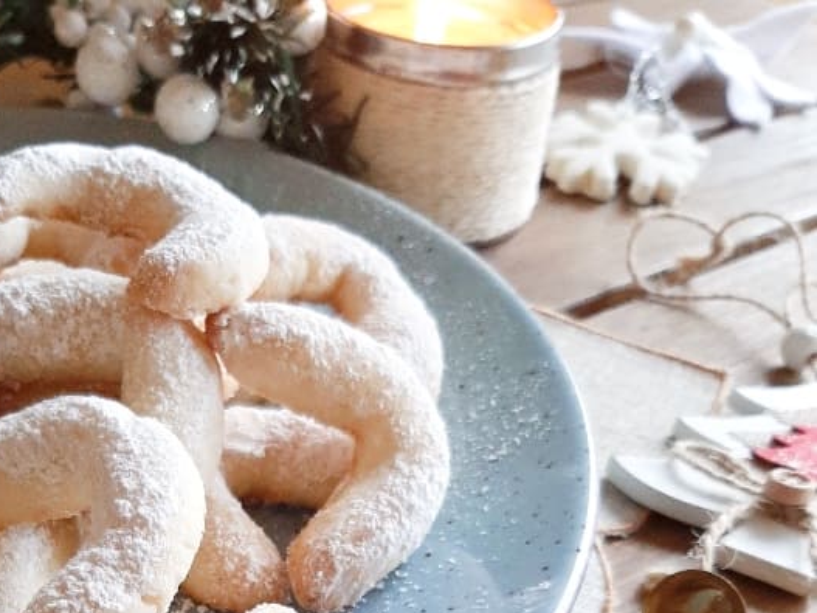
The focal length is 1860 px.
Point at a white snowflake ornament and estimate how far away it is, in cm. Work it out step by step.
Pixel: (620, 154)
Edge pixels: (548, 145), (701, 163)
Size in pixels = √((701 - 548)² + (163 - 145)²) = 154 px
Actual size ≈ 4.7 cm
Depth = focal length · actual size / size in pixels = 1860 · 4.7 / 154 = 56.8 cm
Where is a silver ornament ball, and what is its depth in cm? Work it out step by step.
Pixel: (186, 109)
Edge pixels: (174, 75), (197, 143)
Size in pixels = √((197 - 174)² + (143 - 75)²) = 72 px
Actual size ≈ 1.9 cm
Depth = focal length · actual size / size in pixels = 1860 · 1.9 / 72 = 49.1 cm
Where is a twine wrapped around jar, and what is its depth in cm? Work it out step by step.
Pixel: (445, 121)
Edge pixels: (321, 50), (538, 177)
Size in pixels = √((538 - 321)² + (177 - 50)²) = 251 px
Actual size ≈ 6.8 cm
Depth = focal length · actual size / size in pixels = 1860 · 6.8 / 251 = 50.4 cm
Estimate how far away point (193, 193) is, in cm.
40.6
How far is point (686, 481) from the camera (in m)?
0.428
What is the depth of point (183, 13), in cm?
48.9
